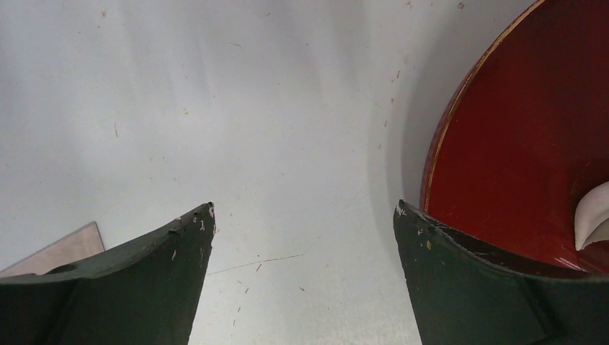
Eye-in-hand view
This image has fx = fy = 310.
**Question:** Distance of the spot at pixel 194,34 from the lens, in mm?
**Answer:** I'd estimate 184 millimeters.

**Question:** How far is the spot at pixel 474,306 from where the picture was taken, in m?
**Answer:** It's 0.078 meters away.

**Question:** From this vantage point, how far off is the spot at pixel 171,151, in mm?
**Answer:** Maybe 195 millimeters.

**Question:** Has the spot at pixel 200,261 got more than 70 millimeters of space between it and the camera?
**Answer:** yes

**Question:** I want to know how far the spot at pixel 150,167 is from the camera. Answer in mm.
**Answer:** 196 millimeters from the camera.

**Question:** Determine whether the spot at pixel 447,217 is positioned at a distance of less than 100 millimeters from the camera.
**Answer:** no

